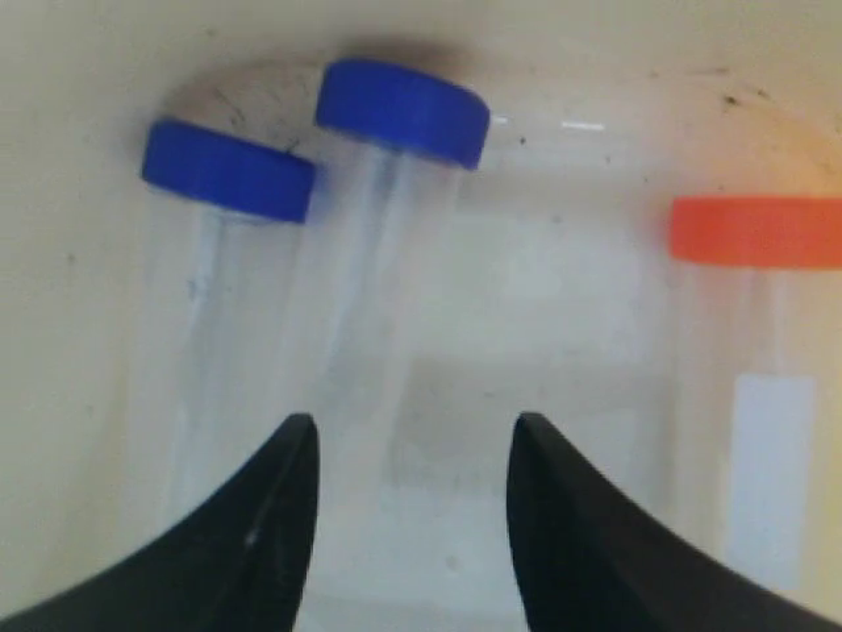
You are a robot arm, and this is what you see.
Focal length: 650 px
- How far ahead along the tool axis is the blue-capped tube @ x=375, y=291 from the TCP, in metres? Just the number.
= 0.039
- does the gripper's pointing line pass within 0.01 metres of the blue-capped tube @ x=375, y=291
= No.
